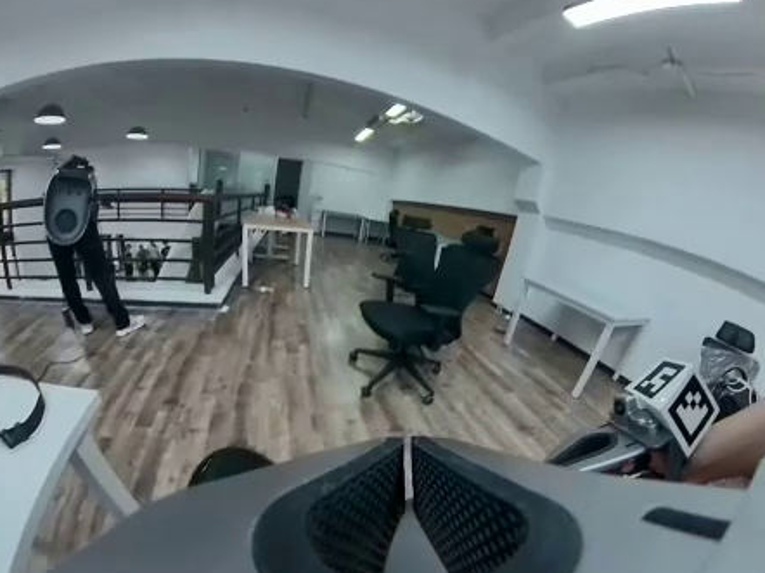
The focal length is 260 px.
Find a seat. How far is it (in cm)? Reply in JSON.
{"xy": [419, 328], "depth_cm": 148.2}
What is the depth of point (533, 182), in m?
3.04
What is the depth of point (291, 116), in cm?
513.2
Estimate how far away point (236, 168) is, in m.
5.80
